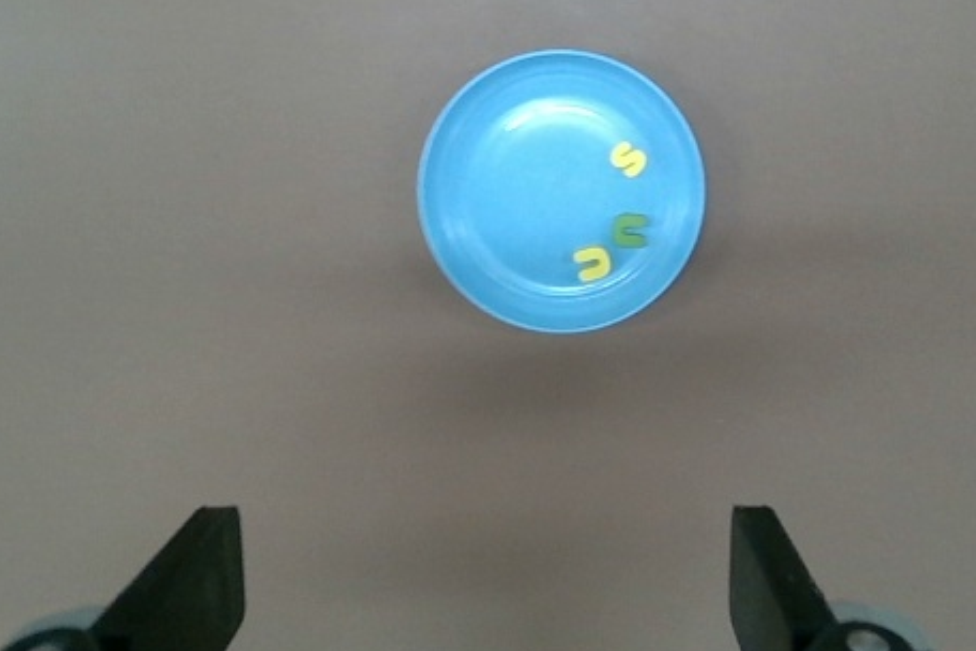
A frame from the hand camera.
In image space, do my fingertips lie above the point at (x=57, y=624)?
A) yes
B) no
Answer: A)
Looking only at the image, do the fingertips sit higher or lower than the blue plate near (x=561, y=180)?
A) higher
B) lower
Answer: B)
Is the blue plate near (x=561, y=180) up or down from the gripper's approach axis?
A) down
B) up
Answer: B)
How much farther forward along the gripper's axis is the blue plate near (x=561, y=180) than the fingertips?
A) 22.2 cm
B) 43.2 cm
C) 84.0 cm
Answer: B)
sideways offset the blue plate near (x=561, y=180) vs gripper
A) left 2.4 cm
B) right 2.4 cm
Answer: B)
